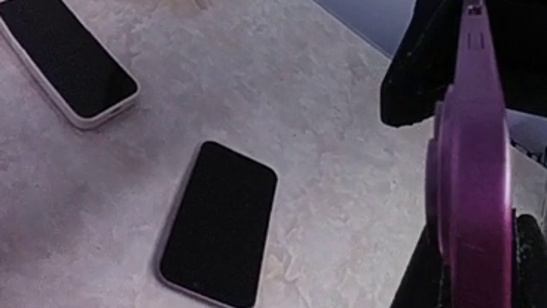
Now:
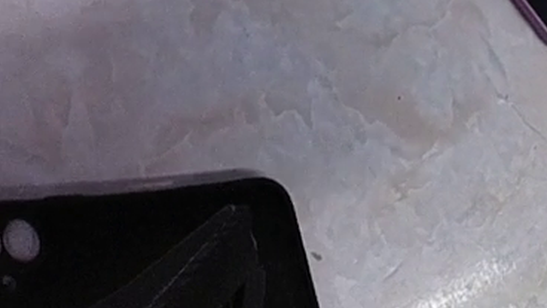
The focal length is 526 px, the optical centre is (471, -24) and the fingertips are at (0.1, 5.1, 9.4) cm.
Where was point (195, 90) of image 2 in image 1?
out of view
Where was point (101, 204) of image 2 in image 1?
out of view
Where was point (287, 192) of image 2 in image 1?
out of view
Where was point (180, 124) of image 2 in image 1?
out of view
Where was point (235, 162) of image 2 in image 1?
out of view
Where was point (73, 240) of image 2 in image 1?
out of view
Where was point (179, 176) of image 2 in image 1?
out of view
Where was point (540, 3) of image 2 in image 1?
[211, 285]
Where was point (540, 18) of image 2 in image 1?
[216, 300]
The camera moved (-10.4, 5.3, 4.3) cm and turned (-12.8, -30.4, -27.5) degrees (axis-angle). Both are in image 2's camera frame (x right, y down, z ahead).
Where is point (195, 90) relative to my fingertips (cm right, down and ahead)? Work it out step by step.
In image 1: out of view, so can't triangulate
Depth ≈ 20.1 cm
Right of the camera ≈ -11.9 cm
Down from the camera ≈ 4.9 cm
From the fingertips = (right, down, depth) - fingertips = (-11.9, 4.9, 20.1) - (0.1, 5.1, 9.4) = (-12.0, -0.2, 10.7) cm
Between the fingers? no
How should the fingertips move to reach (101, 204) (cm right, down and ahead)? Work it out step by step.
In image 1: out of view, so can't triangulate
Depth ≈ 15.3 cm
Right of the camera ≈ -14.1 cm
Down from the camera ≈ 8.7 cm
From the fingertips = (right, down, depth) - fingertips = (-14.1, 8.7, 15.3) - (0.1, 5.1, 9.4) = (-14.2, 3.6, 5.9) cm
Between the fingers? no
